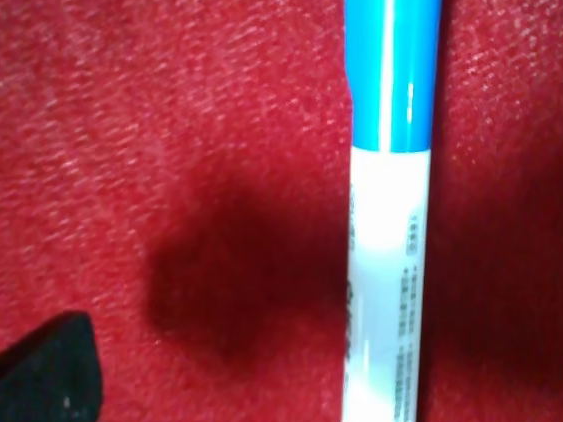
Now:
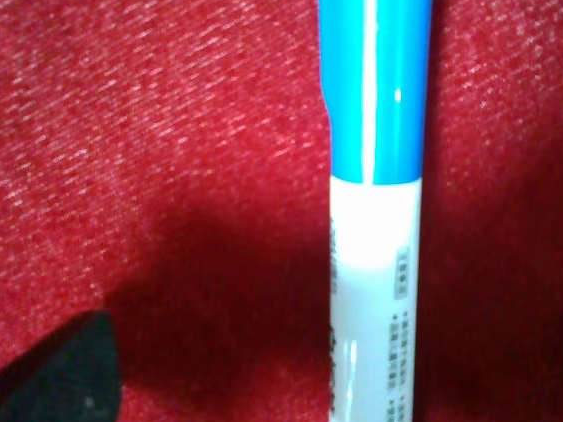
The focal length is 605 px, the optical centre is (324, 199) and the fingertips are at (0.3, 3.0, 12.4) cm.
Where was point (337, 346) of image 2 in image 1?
[354, 298]
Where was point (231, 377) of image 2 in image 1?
[256, 331]
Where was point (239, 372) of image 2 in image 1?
[263, 327]
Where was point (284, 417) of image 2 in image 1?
[303, 369]
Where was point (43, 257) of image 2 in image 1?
[93, 220]
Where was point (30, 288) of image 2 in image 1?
[80, 248]
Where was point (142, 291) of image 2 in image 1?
[180, 252]
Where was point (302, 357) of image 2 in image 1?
[320, 314]
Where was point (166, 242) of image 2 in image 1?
[203, 207]
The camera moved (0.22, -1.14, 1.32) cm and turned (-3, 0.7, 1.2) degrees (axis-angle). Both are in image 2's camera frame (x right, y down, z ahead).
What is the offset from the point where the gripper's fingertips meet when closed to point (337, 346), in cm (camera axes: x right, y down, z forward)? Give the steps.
In image 1: (354, 298)
Lens distortion: small
With the camera's turn undone = (354, 298) rotated by (3, -0.7, -1.2) degrees = (348, 265)
Shift in y = 265 - 346 = -81 px
Pixels from centre = 265 - 199 = 66 px
Depth = (focal length * move down - pixels from centre * move ahead) / shift = (605 * (-1.14) - 66 * 1.32) / (-81) = (-689.7 - 87.12) / (-81) = -776.82 / (-81) = 9.6 cm
Right of the camera = (x - centre x) * depth / focal length = (337 - 324) * 9.6 / 605 = 0.2 cm
Down from the camera = (y - centre y) * depth / focal length = (346 - 199) * 9.6 / 605 = 2.3 cm
Offset = (right, down, depth) - fingertips = (0.2, 2.3, 9.6) - (0.3, 3.0, 12.4) = (-0.1, -0.7, -2.8) cm
Between the fingers? maybe
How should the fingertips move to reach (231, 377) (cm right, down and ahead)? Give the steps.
In image 1: (256, 331)
Lens distortion: small
With the camera's turn undone = (256, 331) rotated by (3, -0.7, -1.2) degrees = (252, 300)
Shift in y = 300 - 377 = -77 px
Pixels from centre = 300 - 199 = 101 px
Depth = (focal length * move down - pixels from centre * move ahead) / shift = (605 * (-1.14) - 101 * 1.32) / (-77) = (-689.7 - 133.32) / (-77) = -823.02 / (-77) = 10.7 cm
Right of the camera = (x - centre x) * depth / focal length = (231 - 324) * 10.7 / 605 = -1.6 cm
Down from the camera = (y - centre y) * depth / focal length = (377 - 199) * 10.7 / 605 = 3.1 cm
Offset = (right, down, depth) - fingertips = (-1.6, 3.1, 10.7) - (0.3, 3.0, 12.4) = (-1.9, 0.1, -1.7) cm
Between the fingers? yes
